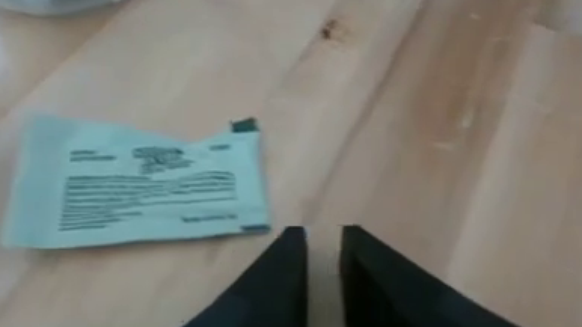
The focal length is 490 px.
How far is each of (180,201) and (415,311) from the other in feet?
0.223

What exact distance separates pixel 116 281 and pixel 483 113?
0.103 m

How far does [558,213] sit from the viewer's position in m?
0.115

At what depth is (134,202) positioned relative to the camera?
11.9 cm

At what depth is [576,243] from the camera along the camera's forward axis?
110 mm

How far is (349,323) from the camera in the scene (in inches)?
3.77

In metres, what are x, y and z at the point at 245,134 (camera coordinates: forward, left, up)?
(0.132, 0.012, 0.008)

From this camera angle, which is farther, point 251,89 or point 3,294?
point 251,89

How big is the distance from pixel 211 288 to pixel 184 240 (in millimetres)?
14

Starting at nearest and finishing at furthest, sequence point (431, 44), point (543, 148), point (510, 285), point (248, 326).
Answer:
point (248, 326) → point (510, 285) → point (543, 148) → point (431, 44)

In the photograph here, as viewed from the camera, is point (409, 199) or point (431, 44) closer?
point (409, 199)

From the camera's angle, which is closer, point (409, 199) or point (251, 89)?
point (409, 199)

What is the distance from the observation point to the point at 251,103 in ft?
0.462

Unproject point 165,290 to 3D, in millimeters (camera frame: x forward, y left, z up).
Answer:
(108, 28, -28)

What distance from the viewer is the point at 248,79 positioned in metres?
0.147

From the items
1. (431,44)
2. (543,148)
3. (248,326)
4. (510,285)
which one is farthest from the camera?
(431,44)

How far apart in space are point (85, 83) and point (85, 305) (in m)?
0.073

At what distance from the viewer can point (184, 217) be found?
0.116m

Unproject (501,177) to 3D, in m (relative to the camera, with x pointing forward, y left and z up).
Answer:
(0.121, -0.052, -0.003)

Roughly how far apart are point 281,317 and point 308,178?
0.061 metres

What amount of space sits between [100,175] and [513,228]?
4.00 inches

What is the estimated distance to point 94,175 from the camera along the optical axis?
0.124 metres

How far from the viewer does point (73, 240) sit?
0.115 meters
